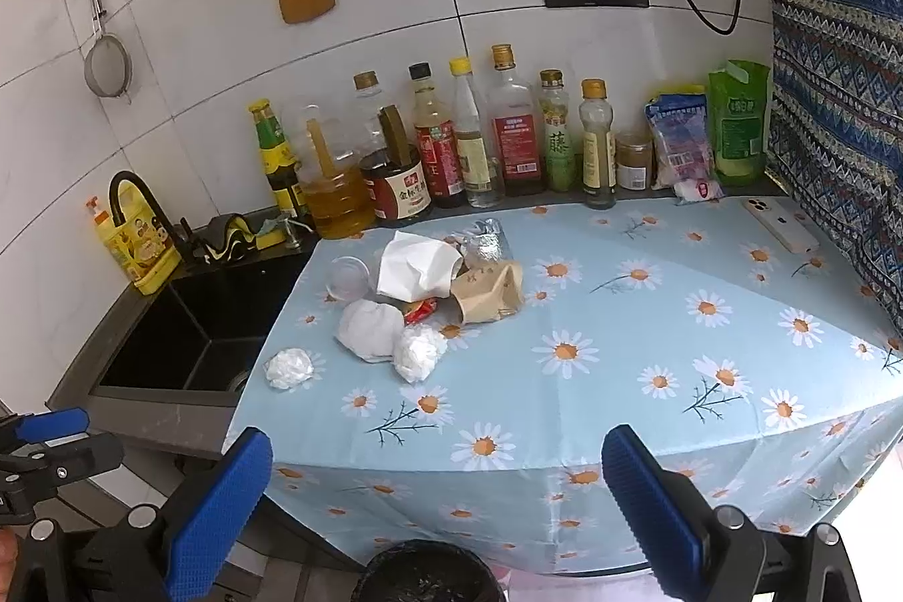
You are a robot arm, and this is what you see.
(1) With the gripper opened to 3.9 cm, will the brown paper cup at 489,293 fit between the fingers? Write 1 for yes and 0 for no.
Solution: 0
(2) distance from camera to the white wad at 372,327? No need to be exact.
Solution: Around 45 cm.
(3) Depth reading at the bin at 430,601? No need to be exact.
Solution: Around 63 cm.
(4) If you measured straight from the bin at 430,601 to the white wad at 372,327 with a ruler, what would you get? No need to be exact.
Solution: Around 55 cm.
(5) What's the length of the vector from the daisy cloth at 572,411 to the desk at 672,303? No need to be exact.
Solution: Around 19 cm.
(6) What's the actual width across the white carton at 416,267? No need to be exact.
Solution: Around 8 cm.
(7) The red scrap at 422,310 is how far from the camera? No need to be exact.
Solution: Around 48 cm.
